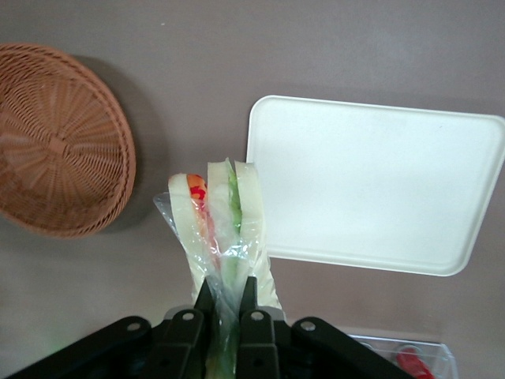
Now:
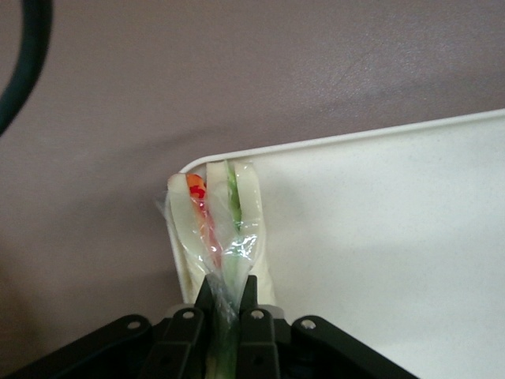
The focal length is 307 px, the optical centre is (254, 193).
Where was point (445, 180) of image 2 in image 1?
[360, 129]
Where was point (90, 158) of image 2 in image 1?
[218, 82]
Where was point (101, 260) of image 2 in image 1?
[209, 129]
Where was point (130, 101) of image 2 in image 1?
[244, 62]
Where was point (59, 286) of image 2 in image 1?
[186, 137]
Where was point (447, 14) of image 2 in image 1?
[378, 64]
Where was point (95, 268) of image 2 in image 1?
[205, 132]
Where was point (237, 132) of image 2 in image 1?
[286, 88]
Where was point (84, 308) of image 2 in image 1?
[194, 149]
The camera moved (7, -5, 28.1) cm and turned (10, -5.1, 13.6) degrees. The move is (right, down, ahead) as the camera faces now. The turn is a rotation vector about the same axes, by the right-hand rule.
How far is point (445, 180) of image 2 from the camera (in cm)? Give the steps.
Same point in image 1: (360, 129)
Lens distortion: small
Corrected for the turn = (360, 129) rotated by (-10, 5.1, -13.6) degrees = (376, 156)
Shift in x = 376 - 445 = -69 px
Pixels from centre = 376 - 254 = 122 px
Depth = (focal length * move right - pixels from centre * move ahead) / shift = (307 * 7 - 122 * 28.1) / (-69) = (2149 - 3428.2) / (-69) = -1279.2 / (-69) = 18.5 cm
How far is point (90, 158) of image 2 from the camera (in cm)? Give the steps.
Same point in image 1: (218, 82)
Lens distortion: small
Corrected for the turn = (218, 82) rotated by (-10, 5.1, -13.6) degrees = (229, 147)
Shift in x = 229 - 90 = 139 px
Pixels from centre = 229 - 254 = -25 px
Depth = (focal length * move right - pixels from centre * move ahead) / shift = (307 * 7 - (-25) * 28.1) / 139 = (2149 - (-702.5)) / 139 = 2851.5 / 139 = 20.5 cm
